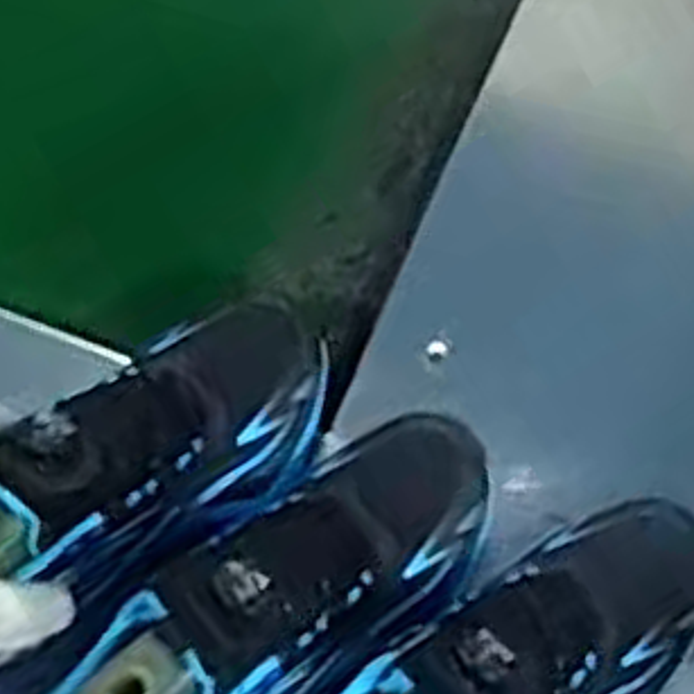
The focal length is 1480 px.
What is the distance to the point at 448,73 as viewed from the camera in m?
0.87

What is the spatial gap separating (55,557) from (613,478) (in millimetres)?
289

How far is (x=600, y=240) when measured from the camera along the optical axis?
0.83 m

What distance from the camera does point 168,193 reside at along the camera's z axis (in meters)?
0.87

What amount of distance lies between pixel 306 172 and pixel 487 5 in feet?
0.48

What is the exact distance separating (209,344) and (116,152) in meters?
0.20

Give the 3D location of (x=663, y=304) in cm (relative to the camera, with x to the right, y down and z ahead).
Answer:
(17.7, -2.4, 82.0)

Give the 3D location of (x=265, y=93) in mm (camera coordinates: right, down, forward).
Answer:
(-48, -153, 892)

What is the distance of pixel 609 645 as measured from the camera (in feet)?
2.21

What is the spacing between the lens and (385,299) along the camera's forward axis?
814 millimetres

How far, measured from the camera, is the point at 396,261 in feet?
2.73

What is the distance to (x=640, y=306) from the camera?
818 mm

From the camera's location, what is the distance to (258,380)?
731 mm

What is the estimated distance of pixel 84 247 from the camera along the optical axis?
85.7 cm

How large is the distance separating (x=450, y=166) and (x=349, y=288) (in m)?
0.09

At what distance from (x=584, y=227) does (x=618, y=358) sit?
0.272ft

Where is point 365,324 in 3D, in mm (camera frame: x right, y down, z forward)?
(11, -13, 819)
